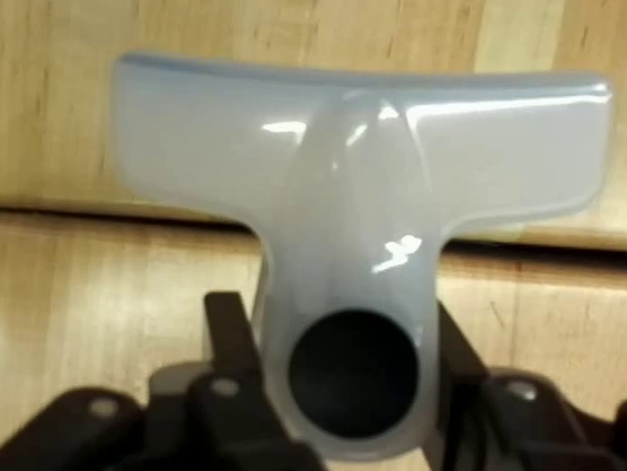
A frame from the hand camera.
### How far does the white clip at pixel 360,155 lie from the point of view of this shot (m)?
Roughly 0.150 metres from the viewpoint.

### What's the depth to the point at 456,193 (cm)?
Depth: 15.7 centimetres.

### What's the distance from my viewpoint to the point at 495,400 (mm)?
The point at 495,400 sits about 134 millimetres away.

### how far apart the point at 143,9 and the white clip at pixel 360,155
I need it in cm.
About 11.9 centimetres apart.

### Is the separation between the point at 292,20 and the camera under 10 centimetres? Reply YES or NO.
NO

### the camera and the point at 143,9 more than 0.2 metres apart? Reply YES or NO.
YES

